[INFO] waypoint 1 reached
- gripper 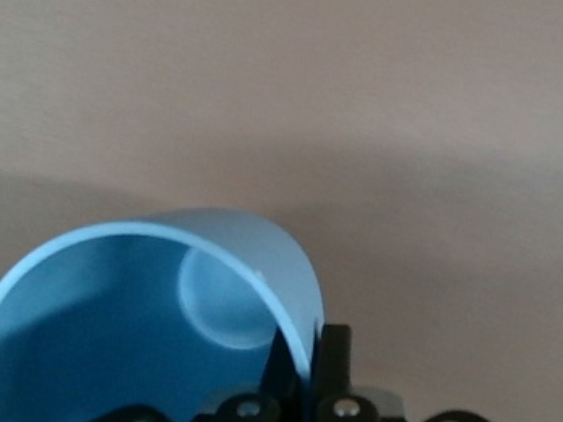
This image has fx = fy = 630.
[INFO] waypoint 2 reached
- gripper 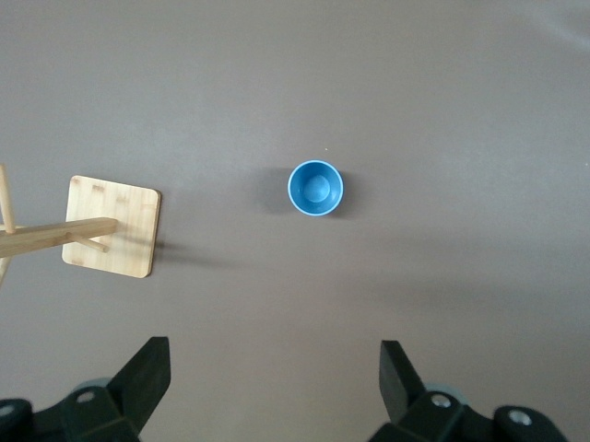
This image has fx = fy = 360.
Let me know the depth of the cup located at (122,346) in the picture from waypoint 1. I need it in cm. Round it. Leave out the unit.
21
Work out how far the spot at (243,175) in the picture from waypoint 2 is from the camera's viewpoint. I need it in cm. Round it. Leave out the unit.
62
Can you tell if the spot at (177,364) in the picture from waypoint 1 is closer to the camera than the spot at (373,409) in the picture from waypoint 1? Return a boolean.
False
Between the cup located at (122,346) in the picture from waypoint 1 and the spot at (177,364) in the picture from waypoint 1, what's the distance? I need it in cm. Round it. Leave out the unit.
2
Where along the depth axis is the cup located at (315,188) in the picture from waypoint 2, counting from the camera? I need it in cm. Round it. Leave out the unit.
61
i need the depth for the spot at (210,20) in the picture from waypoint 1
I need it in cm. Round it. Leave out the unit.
28
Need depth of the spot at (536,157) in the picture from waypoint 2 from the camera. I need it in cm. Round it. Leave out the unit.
59
